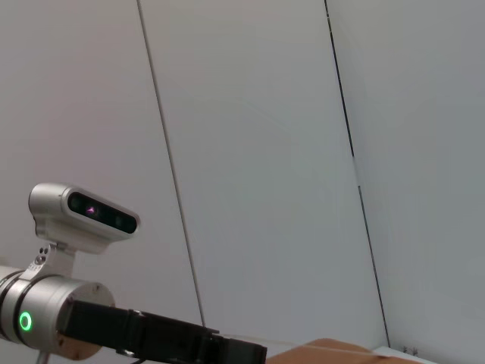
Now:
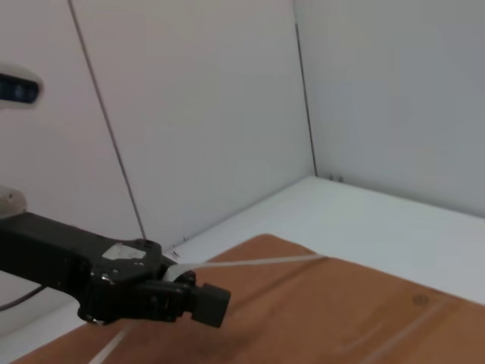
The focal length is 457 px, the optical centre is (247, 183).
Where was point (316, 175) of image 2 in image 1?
[389, 346]
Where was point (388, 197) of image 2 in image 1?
out of view
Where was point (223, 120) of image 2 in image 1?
[296, 283]
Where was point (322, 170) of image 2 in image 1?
[394, 339]
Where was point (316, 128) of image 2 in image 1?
[386, 295]
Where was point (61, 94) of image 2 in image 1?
[160, 259]
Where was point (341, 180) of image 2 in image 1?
[415, 352]
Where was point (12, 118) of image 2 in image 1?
[119, 279]
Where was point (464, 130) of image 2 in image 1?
out of view
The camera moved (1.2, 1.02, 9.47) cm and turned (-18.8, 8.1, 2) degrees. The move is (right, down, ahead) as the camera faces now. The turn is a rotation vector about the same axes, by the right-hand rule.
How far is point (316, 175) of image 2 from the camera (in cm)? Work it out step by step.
Match in image 1: (389, 346)
Lens distortion: small
With the camera's turn undone = (389, 346) rotated by (18.8, -8.1, -2) degrees = (317, 183)
Shift in y = 183 - 175 = 8 px, too small to triangulate
Depth by eye ≈ 112.2 cm
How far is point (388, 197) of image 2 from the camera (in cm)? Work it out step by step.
Match in image 1: out of view, so can't triangulate
Depth by eye ≈ 90.6 cm
